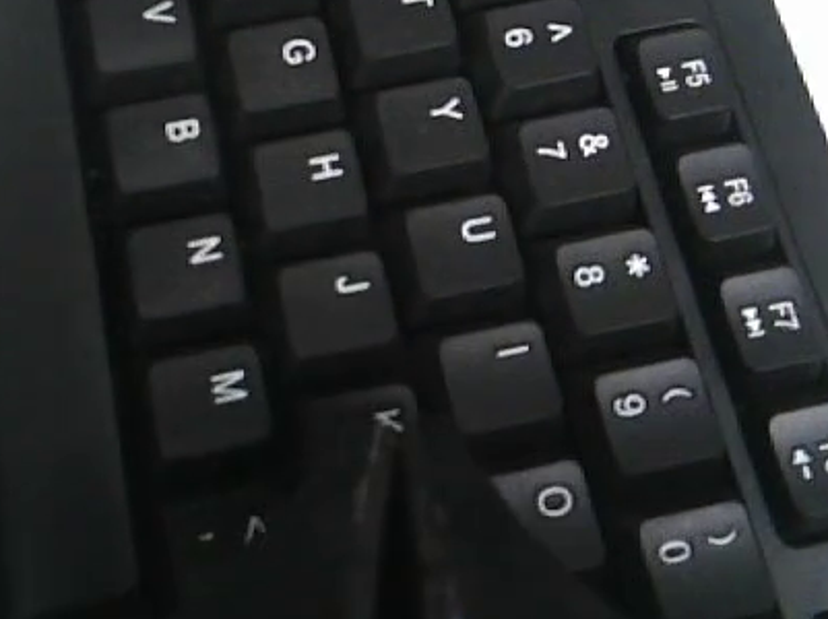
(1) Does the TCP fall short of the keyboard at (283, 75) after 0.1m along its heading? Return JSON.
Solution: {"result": false}
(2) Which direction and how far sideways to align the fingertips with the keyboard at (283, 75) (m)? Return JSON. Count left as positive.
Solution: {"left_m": 0.015}
